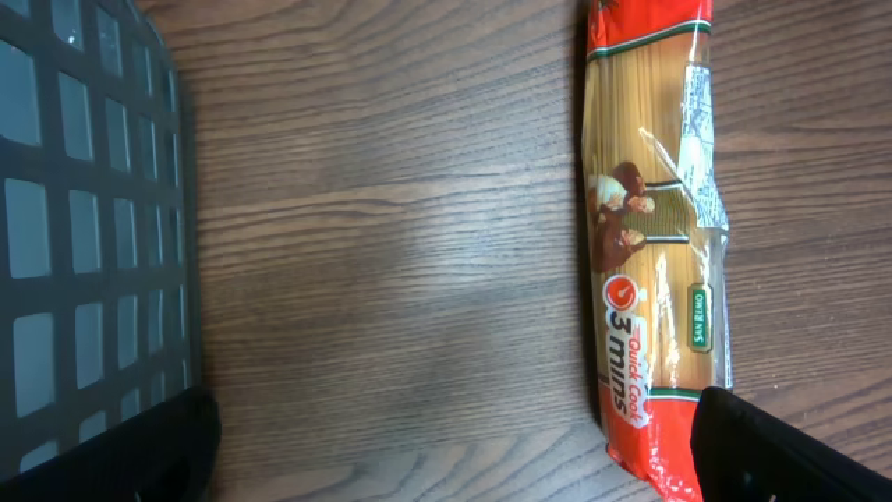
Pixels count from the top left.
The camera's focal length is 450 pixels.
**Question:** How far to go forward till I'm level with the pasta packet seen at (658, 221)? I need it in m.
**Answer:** Approx. 0.137 meters.

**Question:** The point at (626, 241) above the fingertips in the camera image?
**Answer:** Yes.

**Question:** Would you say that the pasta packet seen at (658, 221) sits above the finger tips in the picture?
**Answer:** Yes.

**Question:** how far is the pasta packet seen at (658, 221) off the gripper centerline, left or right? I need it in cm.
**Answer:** I'd say 10.5 centimeters to the right.

